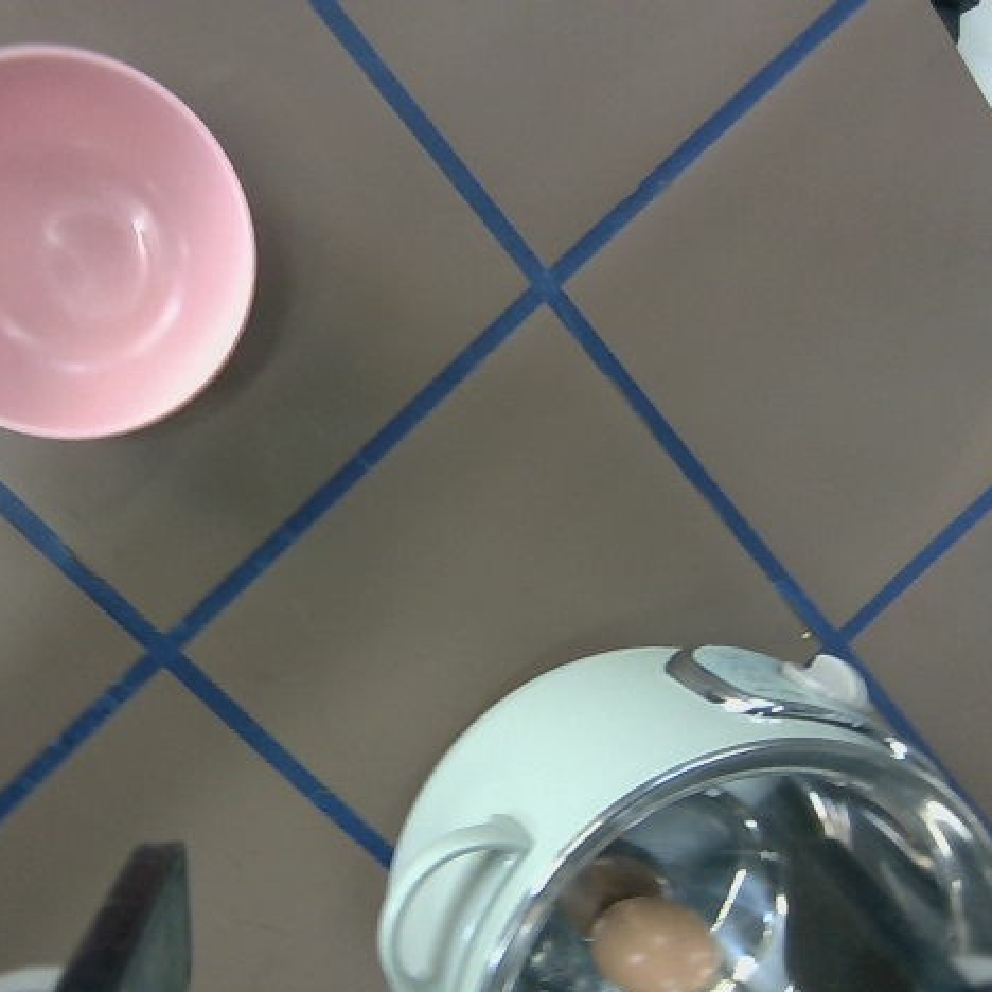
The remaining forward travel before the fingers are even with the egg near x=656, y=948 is 24.5cm.
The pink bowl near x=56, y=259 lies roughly 31.7cm from the fingertips.
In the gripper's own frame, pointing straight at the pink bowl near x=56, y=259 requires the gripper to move up.
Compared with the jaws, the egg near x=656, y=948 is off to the right.
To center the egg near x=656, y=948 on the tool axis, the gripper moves 9.5cm right and 15.7cm down.
